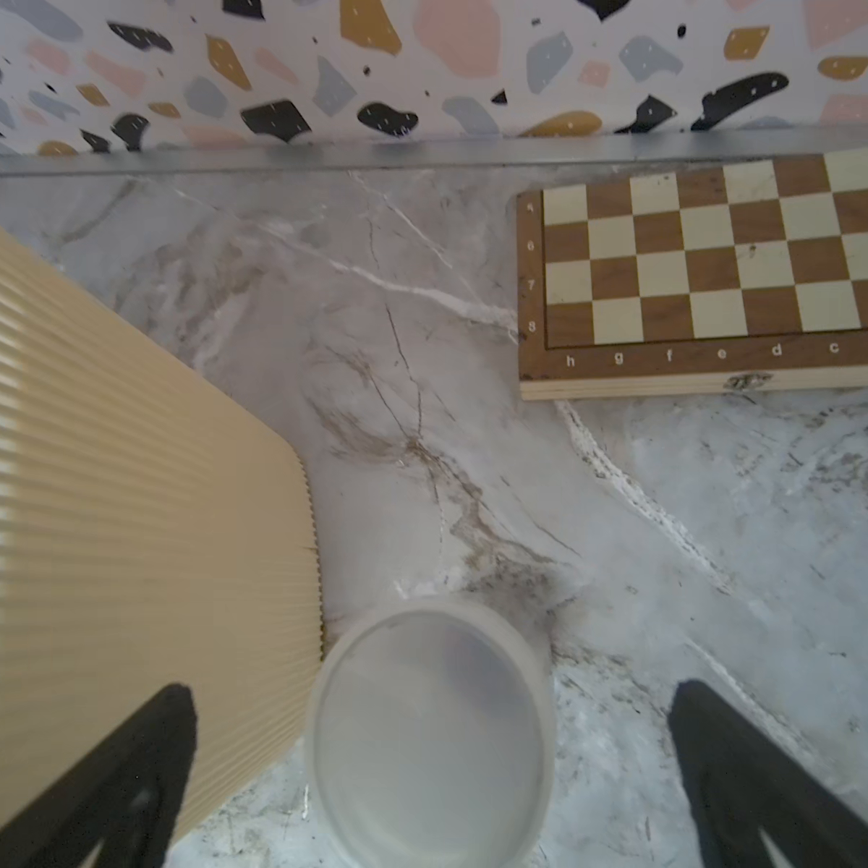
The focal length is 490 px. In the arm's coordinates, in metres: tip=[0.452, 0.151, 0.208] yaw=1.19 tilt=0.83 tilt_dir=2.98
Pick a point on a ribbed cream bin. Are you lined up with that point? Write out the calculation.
Ribbed cream bin: pixel (32, 532)
Going straight down, the gripper lands at: (513, 650)
Gap right in the picture ≈ -0.100 m
Gap up in the picture ≈ 0.033 m
Picture right, in the arm's axes = (cos(yaw), sin(yaw)) = (cos(1.19), sin(1.19)) = (0.372, 0.928)
Picture up, in the arm's axes = (-sin(yaw), cos(yaw)) = (-0.928, 0.372)
Move = gap right · picture right + gap up · picture up = -0.100 · (0.372, 0.928) + 0.033 · (-0.928, 0.372) = (-0.068, -0.081) m
Target = tip + move = (0.452, 0.151) + (-0.068, -0.081) = (0.384, 0.070) m
Length of the move = √((-0.068)² + (-0.081)²) = 0.106 m
Lined up (within 0.02 m)? 0.106 ≥ 0.02, so no
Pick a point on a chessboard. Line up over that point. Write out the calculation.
Chessboard: pixel (828, 269)
Going straight down, the gripper lands at: (513, 650)
Gap right in the picture ≈ 0.174 m
Gap up in the picture ≈ 0.177 m
Picture right, in the arm's axes = (cos(yaw), sin(yaw)) = (cos(1.19), sin(1.19)) = (0.372, 0.928)
Picture up, in the arm's axes = (-sin(yaw), cos(yaw)) = (-0.928, 0.372)
Move = gap right · picture right + gap up · picture up = 0.174 · (0.372, 0.928) + 0.177 · (-0.928, 0.372) = (-0.100, 0.227) m
Target = tip + move = (0.452, 0.151) + (-0.100, 0.227) = (0.352, 0.378) m
Length of the move = √((-0.100)² + 0.227²) = 0.248 m
Already lined up (within 0.02 m)? 0.248 ≥ 0.02, so no
